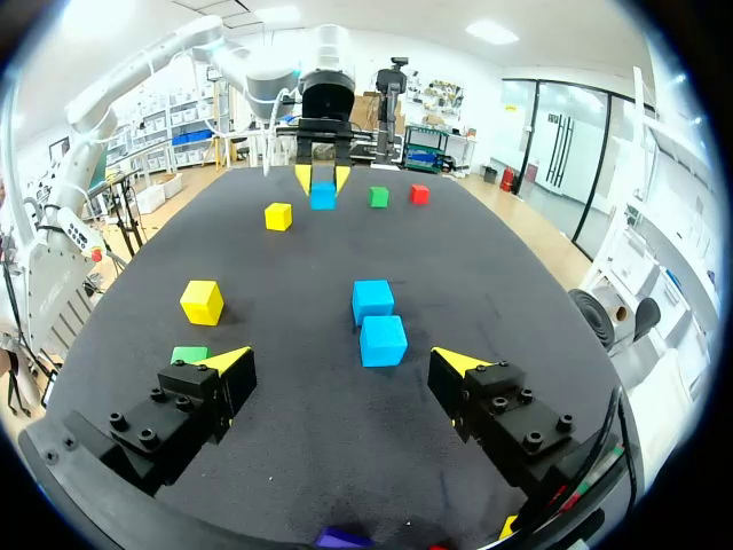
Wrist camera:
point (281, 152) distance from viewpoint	2.86 m
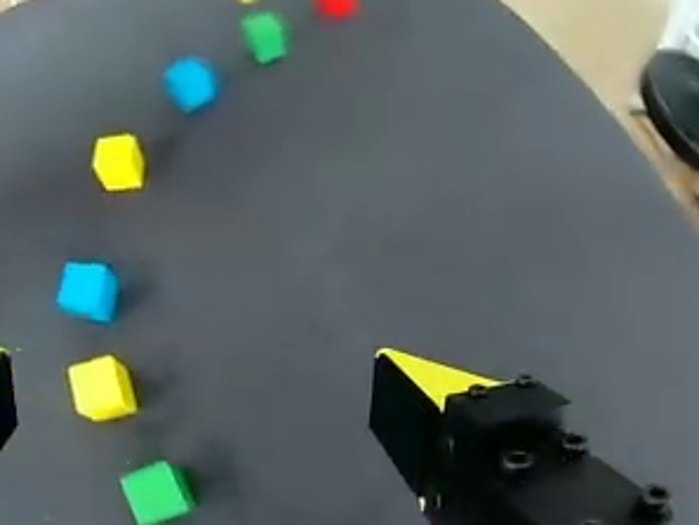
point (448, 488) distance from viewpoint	0.08 m
